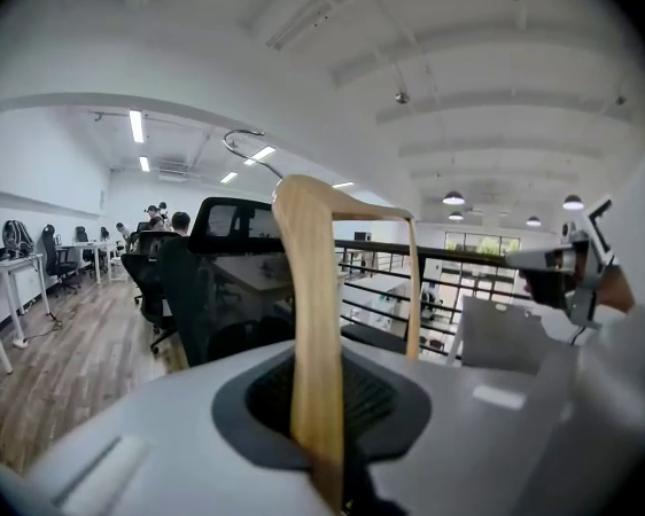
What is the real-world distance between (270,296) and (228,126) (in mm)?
1881

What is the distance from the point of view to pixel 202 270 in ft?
1.47

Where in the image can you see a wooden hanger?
[310,306]

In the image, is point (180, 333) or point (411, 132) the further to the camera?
point (411, 132)

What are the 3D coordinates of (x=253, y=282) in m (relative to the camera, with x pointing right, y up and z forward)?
(-0.238, -0.086, 0.564)

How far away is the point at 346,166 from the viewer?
280.3 centimetres

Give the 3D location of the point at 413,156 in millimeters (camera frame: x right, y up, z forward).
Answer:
(2607, 2851, 4162)

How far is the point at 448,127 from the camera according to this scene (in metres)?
2.80

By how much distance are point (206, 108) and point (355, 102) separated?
109.32 inches

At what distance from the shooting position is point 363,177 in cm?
327.6

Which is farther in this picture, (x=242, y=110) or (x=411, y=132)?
(x=411, y=132)

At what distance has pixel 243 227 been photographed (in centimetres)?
52.7

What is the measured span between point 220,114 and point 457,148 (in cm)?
515.0

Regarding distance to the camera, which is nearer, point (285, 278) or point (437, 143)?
point (285, 278)

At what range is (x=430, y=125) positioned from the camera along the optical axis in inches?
114.34

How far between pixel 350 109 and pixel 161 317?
4001 mm

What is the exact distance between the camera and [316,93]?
1.95 metres

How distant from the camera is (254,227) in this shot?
1.813 feet
